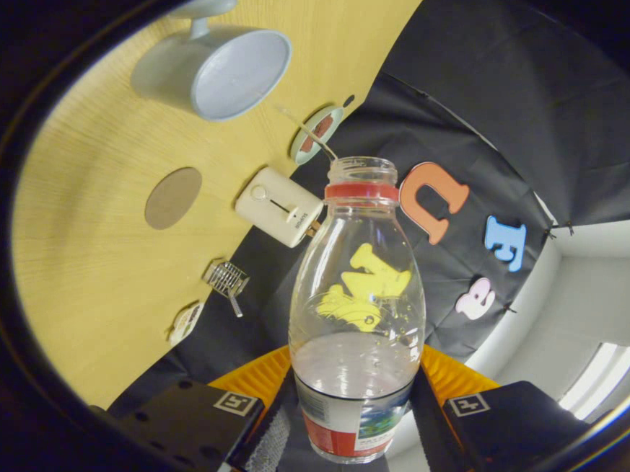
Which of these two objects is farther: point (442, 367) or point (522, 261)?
point (522, 261)

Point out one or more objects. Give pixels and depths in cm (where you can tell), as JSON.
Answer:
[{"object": "clear plastic bottle", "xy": [357, 285]}, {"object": "wooden table", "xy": [96, 270]}, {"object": "round brown coaster", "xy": [173, 197], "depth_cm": 24.7}, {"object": "round green-rimmed disc", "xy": [317, 133]}, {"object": "small round tag", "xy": [185, 322], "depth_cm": 55.5}, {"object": "pale blue-grey cup", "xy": [215, 70]}]

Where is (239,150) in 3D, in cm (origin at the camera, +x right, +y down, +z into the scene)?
(-11.6, -14.3, 31.7)

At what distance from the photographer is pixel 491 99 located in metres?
0.59

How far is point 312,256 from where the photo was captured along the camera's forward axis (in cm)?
9.5

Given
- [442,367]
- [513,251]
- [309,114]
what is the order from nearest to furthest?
[442,367] → [309,114] → [513,251]

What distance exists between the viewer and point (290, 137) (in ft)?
1.46

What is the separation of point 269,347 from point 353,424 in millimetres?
960

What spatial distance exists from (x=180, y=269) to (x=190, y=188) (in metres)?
0.22

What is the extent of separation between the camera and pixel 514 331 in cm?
124.5

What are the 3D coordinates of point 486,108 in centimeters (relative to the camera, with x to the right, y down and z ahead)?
(67.0, -64.2, 64.6)

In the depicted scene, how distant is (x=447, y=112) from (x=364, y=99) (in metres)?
0.48

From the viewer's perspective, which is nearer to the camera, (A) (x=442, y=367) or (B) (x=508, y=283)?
(A) (x=442, y=367)

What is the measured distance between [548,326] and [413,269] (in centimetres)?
249.2

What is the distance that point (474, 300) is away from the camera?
95.8 cm

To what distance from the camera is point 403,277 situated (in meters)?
0.08

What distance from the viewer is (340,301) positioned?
83 millimetres

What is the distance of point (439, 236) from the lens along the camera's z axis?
89.0 cm
